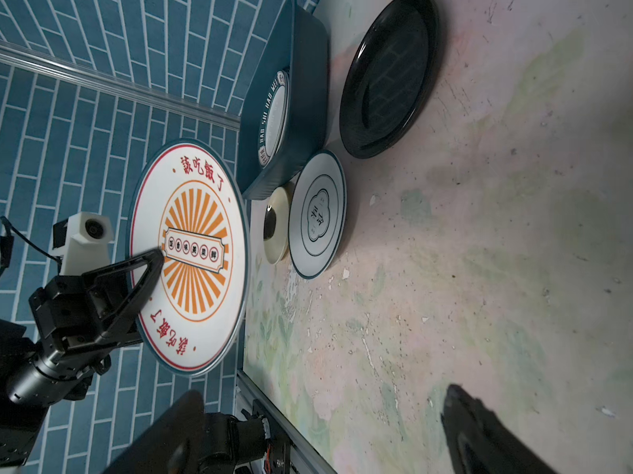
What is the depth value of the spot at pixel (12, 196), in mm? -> 627
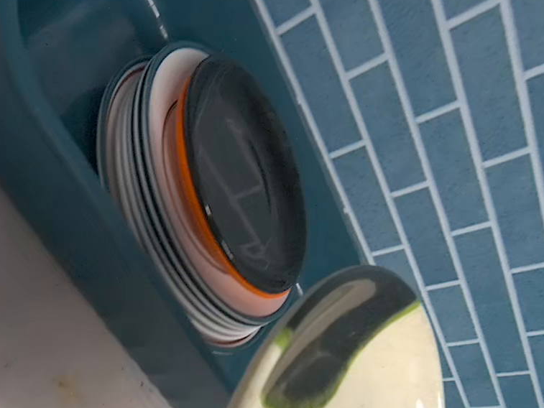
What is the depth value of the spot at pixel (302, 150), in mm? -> 439
